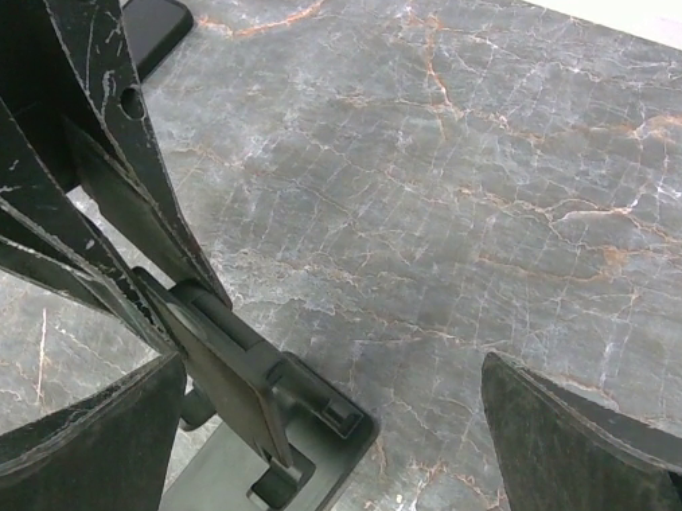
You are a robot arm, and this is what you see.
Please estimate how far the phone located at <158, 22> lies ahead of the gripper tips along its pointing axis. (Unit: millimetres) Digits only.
383
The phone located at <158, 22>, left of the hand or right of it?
left
